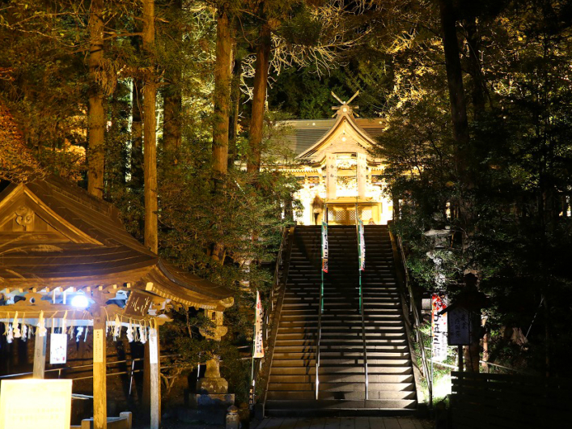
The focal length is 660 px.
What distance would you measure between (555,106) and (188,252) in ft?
27.2

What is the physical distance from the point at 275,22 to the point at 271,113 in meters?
4.42

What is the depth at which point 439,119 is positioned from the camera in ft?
57.5

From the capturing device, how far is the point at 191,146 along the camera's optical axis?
669 inches

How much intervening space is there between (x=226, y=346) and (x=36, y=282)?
23.4 feet

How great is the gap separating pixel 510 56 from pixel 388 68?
15.8ft

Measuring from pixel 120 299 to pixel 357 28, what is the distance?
417 inches

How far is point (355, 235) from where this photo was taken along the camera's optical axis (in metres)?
24.9

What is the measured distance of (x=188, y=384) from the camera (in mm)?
15628

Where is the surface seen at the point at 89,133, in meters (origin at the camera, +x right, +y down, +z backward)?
(-3.90, -1.61, -13.49)

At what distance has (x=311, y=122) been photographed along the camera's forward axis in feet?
118

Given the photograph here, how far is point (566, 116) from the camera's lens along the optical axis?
389 inches

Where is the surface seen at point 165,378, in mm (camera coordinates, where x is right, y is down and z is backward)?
(-2602, 3546, -14414)

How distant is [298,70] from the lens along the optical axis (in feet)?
137

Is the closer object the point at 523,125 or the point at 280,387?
the point at 523,125

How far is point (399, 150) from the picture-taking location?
1847 centimetres

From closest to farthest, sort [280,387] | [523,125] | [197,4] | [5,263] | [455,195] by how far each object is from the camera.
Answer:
[5,263], [523,125], [455,195], [280,387], [197,4]

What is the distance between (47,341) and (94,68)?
21.0 feet

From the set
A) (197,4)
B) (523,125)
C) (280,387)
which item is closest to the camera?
(523,125)

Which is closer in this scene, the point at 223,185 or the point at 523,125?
the point at 523,125

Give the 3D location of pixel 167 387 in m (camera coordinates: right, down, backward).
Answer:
(-2.56, 3.75, -14.44)

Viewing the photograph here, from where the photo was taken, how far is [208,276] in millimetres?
14810

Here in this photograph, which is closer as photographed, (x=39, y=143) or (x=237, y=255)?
(x=39, y=143)
